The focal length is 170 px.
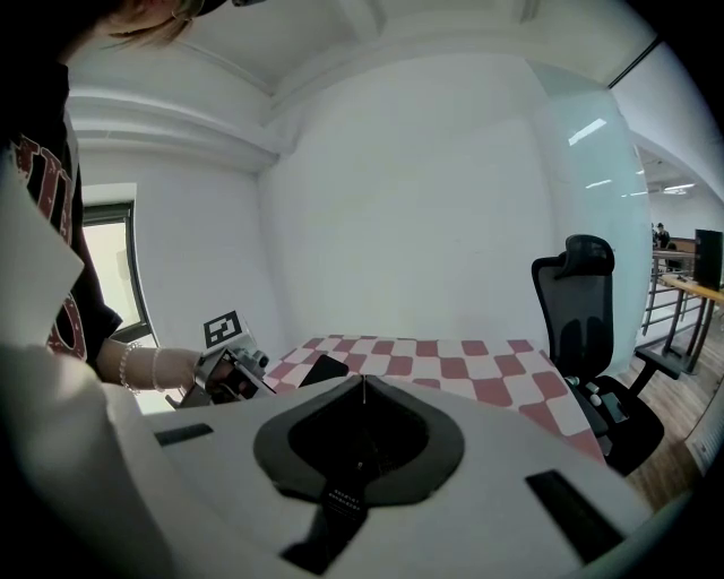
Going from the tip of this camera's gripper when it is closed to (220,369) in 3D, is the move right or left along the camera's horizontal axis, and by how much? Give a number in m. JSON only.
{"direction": "left", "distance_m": 0.167}

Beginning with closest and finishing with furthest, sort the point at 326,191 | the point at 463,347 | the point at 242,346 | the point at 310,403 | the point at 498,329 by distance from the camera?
the point at 310,403 → the point at 242,346 → the point at 463,347 → the point at 498,329 → the point at 326,191

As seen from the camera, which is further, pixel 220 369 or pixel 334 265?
pixel 334 265

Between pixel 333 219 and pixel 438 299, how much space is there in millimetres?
876

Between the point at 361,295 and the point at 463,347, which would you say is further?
the point at 361,295

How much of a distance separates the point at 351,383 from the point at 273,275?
1670 mm

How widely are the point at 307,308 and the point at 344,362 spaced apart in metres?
1.05

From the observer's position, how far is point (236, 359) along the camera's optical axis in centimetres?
17.6

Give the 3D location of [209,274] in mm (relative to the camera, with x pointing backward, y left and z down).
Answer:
(-1004, 1140, -119)

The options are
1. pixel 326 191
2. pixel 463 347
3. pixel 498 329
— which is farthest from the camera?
pixel 326 191

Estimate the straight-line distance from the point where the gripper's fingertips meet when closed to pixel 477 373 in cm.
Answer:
38.1

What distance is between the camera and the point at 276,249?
141.9 cm

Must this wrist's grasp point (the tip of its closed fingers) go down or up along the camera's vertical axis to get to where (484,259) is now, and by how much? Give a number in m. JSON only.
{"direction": "up", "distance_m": 0.227}

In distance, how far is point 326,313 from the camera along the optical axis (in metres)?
1.36

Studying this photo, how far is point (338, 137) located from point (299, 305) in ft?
4.53

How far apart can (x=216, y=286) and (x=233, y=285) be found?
5.71 inches

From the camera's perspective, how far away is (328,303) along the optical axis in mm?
1329

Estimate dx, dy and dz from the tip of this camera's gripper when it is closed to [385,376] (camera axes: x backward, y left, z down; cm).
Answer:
(-28.8, -5.7, 15.8)

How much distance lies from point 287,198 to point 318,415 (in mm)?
1560

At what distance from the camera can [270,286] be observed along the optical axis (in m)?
1.53

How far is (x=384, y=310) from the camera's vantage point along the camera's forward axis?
1156 mm

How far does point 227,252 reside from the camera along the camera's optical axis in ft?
3.74

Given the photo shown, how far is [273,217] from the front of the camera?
4.439 ft

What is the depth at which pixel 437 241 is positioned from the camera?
3.022 feet

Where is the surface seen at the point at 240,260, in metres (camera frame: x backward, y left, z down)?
(-1.246, 1.047, -0.250)

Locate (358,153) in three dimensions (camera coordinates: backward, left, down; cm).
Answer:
(-95.0, 4.5, -90.4)
